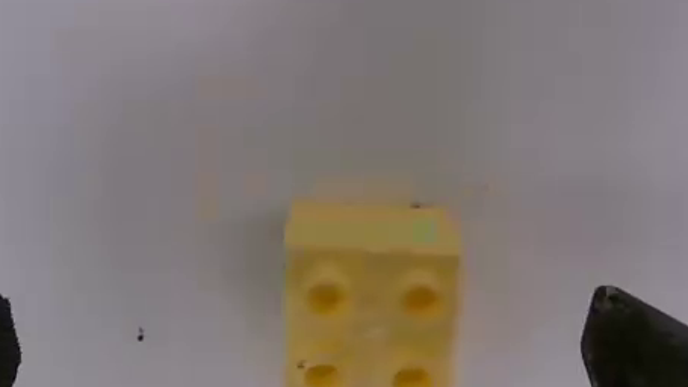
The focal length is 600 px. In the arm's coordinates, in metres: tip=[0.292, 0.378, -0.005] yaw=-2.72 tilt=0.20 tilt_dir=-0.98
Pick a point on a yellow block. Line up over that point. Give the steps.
Yellow block: pixel (371, 269)
Going straight down, the gripper lands at: (299, 302)
Offset right in the picture ≈ 0.013 m
Offset up in the picture ≈ 0.006 m
Picture right, in the arm's axes = (cos(yaw), sin(yaw)) = (cos(-2.72), sin(-2.72)) = (-0.912, -0.409)
Picture up, in the arm's axes = (-sin(yaw), cos(yaw)) = (0.409, -0.912)
Move = offset right × picture right + offset up × picture up = 0.013 × (-0.912, -0.409) + 0.006 × (0.409, -0.912) = (-0.009, -0.011) m
New position = tip + move = (0.292, 0.378) + (-0.009, -0.011) = (0.283, 0.367) m
Length of the move = √((-0.009)² + (-0.011)²) = 0.014 m
Lined up already (within 0.02 m)? 0.014 < 0.02, so yes
